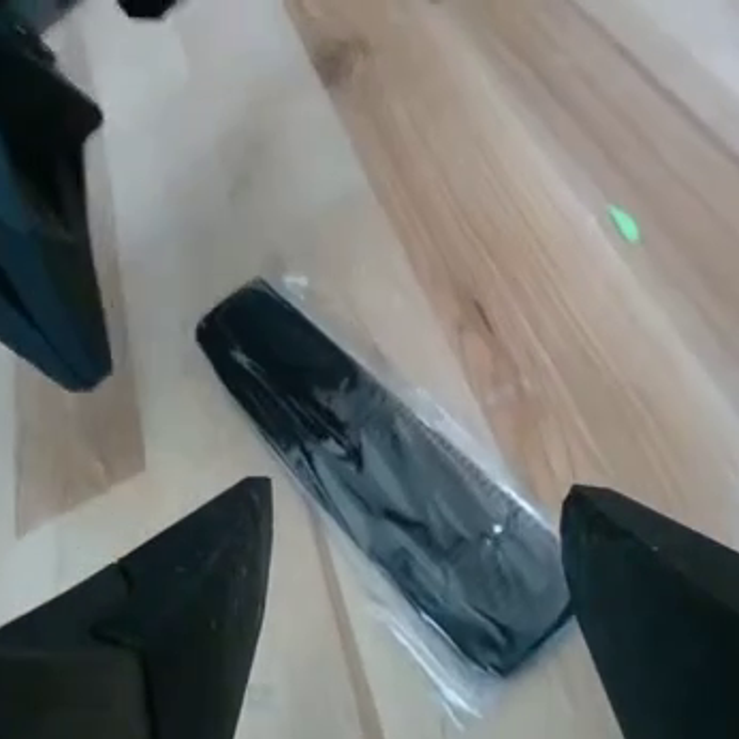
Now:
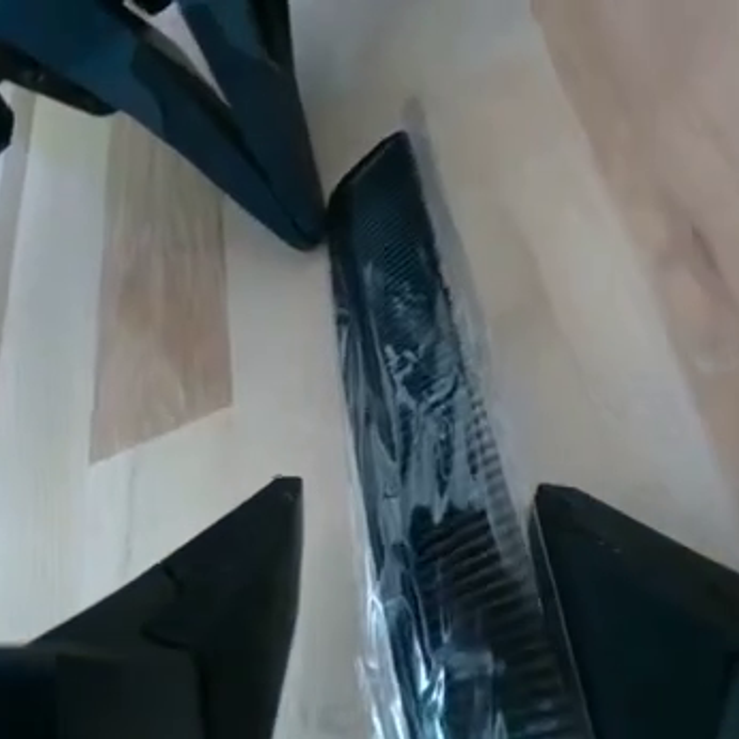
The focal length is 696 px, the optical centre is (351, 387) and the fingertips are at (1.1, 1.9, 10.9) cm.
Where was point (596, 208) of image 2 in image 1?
[412, 293]
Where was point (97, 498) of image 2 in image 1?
[26, 566]
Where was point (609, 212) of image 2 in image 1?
[420, 295]
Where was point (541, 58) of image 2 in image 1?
[364, 191]
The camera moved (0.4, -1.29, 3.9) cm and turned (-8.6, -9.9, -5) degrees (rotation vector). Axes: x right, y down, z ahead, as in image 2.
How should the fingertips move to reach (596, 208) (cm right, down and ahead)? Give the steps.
Match in image 1: (412, 293)
Lens distortion: small
Corrected for the turn = (412, 293) rotated by (8.6, 9.9, 5) degrees = (554, 190)
Parallax in x = 554 − 596 = -42 px
Pixels from centre = 554 − 351 = 203 px
Depth = (focal length × move right − pixels from centre × move ahead) / parallax = (696 × 0.4 − 203 × 3.9) / (-42) = (278.4 − 791.7) / (-42) = -513.3 / (-42) = 12.2 cm
Right of the camera = (x − centre x) × depth / focal length = (596 − 351) × 12.2 / 696 = 4.3 cm
Down from the camera = (y − centre y) × depth / focal length = (208 − 387) × 12.2 / 696 = -3.1 cm
From the fingertips = (right, down, depth) − fingertips = (4.3, -3.1, 12.2) − (1.1, 1.9, 10.9) = (3.2, -5.0, 1.3) cm
Between the fingers? no
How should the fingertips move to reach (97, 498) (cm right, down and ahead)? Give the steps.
Match in image 1: (26, 566)
Lens distortion: small
Corrected for the turn = (26, 566) rotated by (8.6, 9.9, 5) degrees = (160, 429)
Parallax in y = 429 − 498 = -69 px
Pixels from centre = 429 − 387 = 42 px
Depth = (focal length × move down − pixels from centre × move ahead) / parallax = (696 × (-1.29) − 42 × 3.9) / (-69) = (-897.84 − 163.8) / (-69) = -1061.64 / (-69) = 15.4 cm
Right of the camera = (x − centre x) × depth / focal length = (97 − 351) × 15.4 / 696 = -5.6 cm
Down from the camera = (y − centre y) × depth / focal length = (498 − 387) × 15.4 / 696 = 2.5 cm
From the fingertips = (right, down, depth) − fingertips = (-5.6, 2.5, 15.4) − (1.1, 1.9, 10.9) = (-6.7, 0.6, 4.5) cm
Between the fingers? no
